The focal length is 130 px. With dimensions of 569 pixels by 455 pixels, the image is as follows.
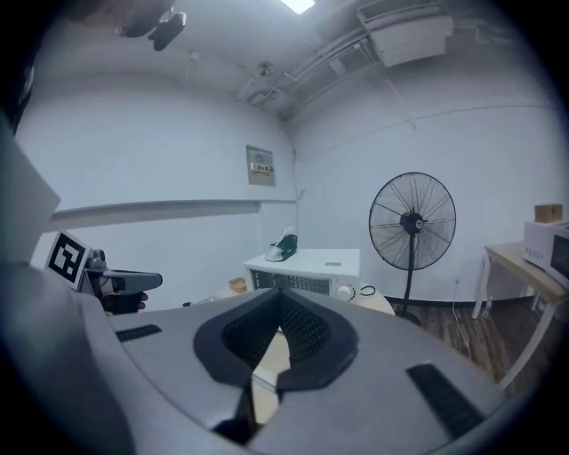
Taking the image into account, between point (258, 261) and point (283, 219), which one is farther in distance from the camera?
point (283, 219)

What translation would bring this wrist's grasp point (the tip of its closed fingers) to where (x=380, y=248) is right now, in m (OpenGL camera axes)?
(0.807, -0.141, -0.831)

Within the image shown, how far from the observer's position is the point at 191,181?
3.845ft

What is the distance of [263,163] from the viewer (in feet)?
6.008

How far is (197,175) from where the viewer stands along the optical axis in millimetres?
1214

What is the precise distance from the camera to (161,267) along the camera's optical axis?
1039mm

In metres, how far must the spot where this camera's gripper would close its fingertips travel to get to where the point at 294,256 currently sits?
0.447

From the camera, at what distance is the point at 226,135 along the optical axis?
1.427 m

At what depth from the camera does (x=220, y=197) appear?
4.491 feet

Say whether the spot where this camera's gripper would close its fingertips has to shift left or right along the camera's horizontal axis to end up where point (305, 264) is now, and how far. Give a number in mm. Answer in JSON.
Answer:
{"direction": "right", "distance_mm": 85}

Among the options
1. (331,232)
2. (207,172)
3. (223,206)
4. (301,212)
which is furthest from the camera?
(301,212)

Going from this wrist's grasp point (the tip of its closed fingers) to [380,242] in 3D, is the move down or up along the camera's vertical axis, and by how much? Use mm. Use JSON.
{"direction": "down", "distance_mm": 90}

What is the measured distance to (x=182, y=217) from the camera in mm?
1233

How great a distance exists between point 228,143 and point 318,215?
61.22 inches

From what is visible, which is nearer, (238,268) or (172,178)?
(172,178)

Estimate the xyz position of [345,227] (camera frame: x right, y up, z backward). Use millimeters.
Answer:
(828, -34, -1660)

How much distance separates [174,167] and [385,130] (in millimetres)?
2332

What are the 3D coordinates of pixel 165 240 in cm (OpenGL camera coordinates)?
(-116.4, -16.0, -110.0)

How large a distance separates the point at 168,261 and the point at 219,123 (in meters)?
1.686

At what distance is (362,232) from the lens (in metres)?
1.507

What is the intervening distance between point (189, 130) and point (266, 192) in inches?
47.30

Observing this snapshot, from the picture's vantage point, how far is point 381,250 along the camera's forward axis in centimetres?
93.4

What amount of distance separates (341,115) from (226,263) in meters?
2.491

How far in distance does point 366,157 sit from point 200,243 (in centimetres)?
217.9

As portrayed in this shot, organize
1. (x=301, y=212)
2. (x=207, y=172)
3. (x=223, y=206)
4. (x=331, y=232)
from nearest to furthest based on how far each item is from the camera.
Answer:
(x=207, y=172) → (x=223, y=206) → (x=331, y=232) → (x=301, y=212)

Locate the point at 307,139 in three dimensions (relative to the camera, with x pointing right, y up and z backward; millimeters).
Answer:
(410, 1374, -1960)

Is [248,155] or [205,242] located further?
[248,155]
